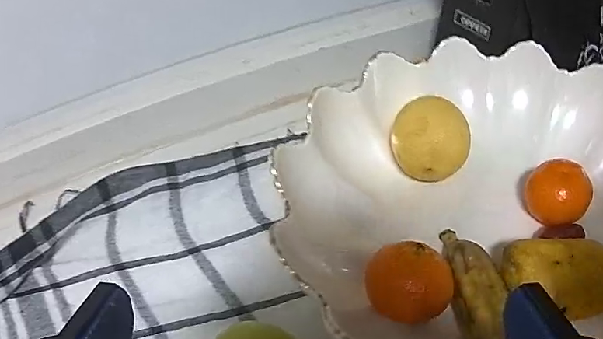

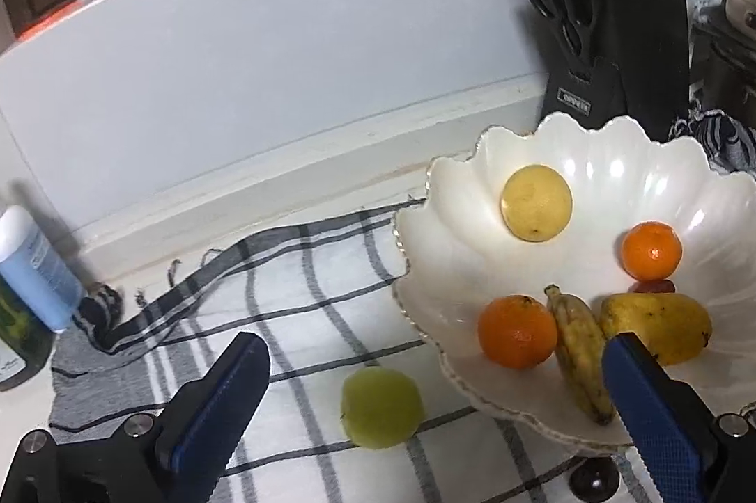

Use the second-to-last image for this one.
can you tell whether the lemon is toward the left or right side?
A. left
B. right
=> B
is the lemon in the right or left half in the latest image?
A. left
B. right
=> B
